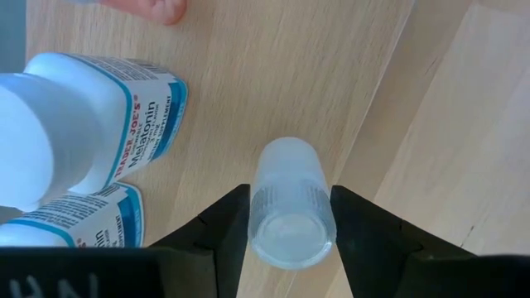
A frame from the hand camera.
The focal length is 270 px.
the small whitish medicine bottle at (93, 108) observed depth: 0.097 meters.
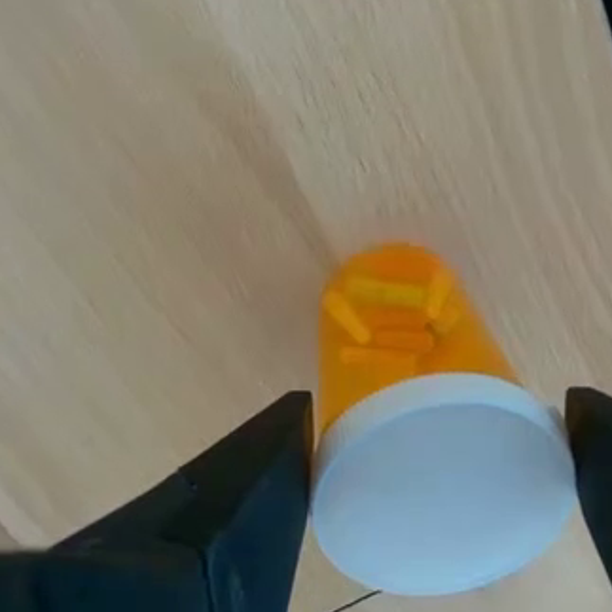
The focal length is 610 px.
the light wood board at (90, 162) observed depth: 0.140 meters.
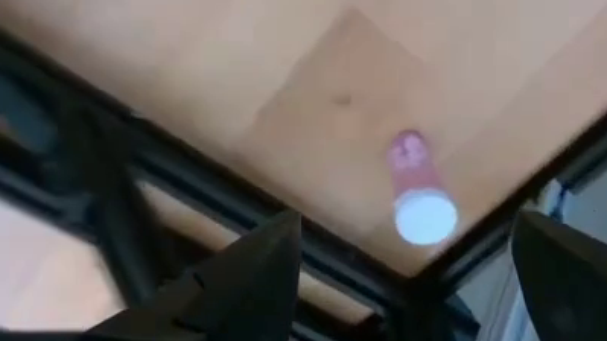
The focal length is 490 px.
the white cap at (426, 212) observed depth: 0.218 meters.
